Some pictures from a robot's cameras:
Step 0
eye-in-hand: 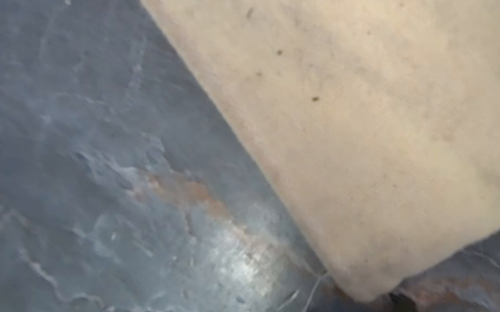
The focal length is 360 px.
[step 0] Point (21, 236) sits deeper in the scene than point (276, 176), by 4 centimetres.
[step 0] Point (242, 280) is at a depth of 10 centimetres.
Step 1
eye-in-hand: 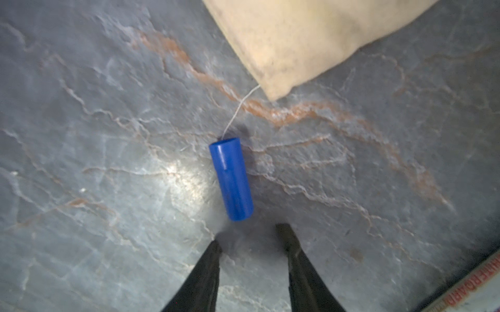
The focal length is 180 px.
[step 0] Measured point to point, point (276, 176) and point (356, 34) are 3 centimetres apart.
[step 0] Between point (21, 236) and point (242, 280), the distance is 6 centimetres.
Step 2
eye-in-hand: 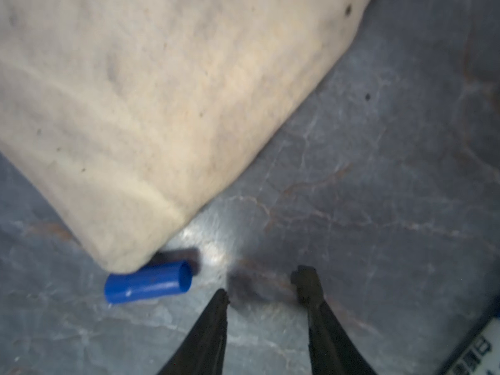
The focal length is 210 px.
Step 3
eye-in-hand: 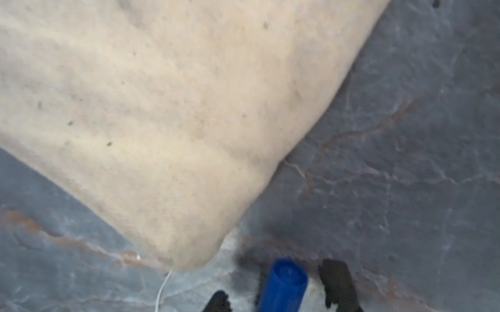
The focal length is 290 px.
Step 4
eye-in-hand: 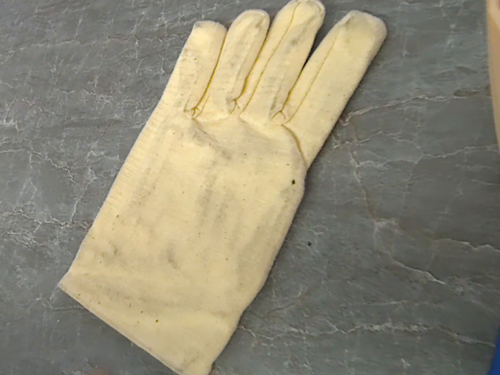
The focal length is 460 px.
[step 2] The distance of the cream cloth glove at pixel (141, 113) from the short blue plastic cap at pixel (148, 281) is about 7 centimetres.
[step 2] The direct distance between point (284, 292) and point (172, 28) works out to 11 centimetres.
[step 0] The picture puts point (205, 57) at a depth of 9 centimetres.
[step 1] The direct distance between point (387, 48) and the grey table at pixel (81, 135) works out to 15 centimetres.
